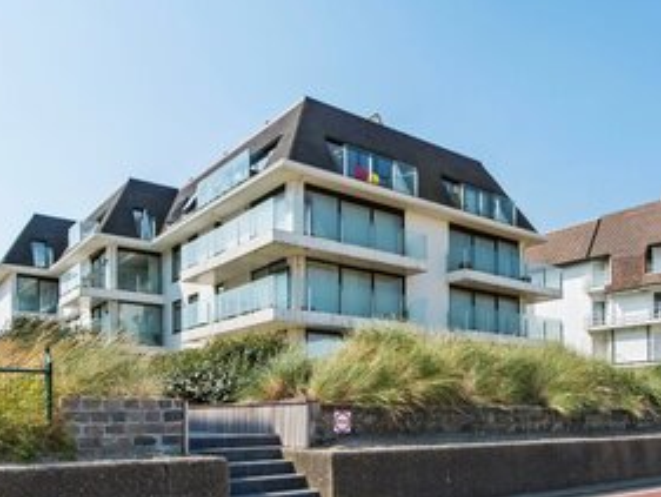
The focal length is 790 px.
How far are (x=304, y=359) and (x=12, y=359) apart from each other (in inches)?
188

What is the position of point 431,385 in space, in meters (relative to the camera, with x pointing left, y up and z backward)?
(-1.59, -2.11, -12.43)

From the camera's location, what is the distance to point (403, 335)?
46.4ft

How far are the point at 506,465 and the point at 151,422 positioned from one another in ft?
17.5

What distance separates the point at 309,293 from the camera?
85.8ft

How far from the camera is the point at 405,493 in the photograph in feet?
33.7

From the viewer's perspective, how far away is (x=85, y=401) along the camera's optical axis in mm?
8585

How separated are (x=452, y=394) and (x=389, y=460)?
2.93 metres

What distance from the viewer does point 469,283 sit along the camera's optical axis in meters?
32.4

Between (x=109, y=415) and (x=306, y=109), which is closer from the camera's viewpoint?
(x=109, y=415)

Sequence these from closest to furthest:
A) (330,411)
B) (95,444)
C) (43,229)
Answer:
(95,444), (330,411), (43,229)

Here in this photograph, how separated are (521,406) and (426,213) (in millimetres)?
17839

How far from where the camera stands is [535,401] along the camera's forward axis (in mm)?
14435

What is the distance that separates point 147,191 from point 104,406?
32.4 m

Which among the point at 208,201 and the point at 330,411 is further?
the point at 208,201

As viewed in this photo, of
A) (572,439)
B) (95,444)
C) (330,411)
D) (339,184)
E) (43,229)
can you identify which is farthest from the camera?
(43,229)

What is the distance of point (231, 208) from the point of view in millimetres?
30929

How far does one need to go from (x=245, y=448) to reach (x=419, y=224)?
69.3 ft

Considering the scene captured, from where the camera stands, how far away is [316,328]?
2675 centimetres

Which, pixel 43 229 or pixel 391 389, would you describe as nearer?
pixel 391 389

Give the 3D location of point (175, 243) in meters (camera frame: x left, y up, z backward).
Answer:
(7.06, 0.26, -36.84)

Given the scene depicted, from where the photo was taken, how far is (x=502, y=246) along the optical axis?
34443 millimetres

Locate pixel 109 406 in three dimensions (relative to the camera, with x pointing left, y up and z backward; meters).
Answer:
(2.33, -1.66, -8.70)
